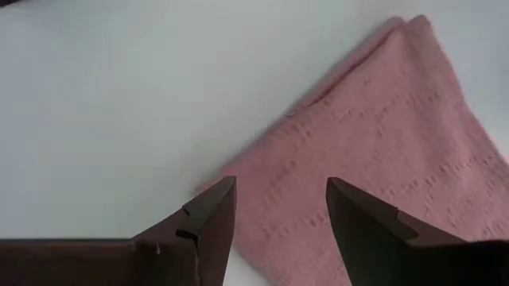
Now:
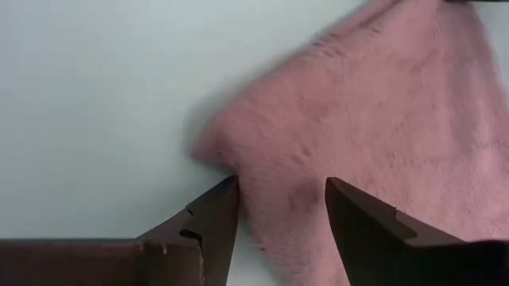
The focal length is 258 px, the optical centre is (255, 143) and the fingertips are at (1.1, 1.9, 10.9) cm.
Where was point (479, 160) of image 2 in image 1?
[457, 180]
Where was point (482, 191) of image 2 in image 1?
[464, 206]
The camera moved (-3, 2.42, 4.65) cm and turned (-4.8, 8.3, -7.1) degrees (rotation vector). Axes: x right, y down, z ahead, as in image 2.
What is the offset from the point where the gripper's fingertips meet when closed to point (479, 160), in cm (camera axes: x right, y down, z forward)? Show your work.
Match in image 1: (457, 180)
Lens distortion: small
Without the rotation = (457, 180) rotated by (4.8, -8.3, 7.1) degrees = (397, 176)
Shift in x = 397 − 479 = -82 px
Pixels from centre = 397 − 255 = 142 px
Depth = (focal length × move right − pixels from centre × move ahead) ÷ shift = (258 × (-3) − 142 × 4.65) ÷ (-82) = (-774 − 660.3) ÷ (-82) = -1434.3 ÷ (-82) = 17.5 cm
Right of the camera ≈ 15.4 cm
Down from the camera ≈ 1.2 cm
Offset = (right, down, depth) − fingertips = (15.4, 1.2, 17.5) − (1.1, 1.9, 10.9) = (14.3, -0.7, 6.6) cm
Between the fingers? no
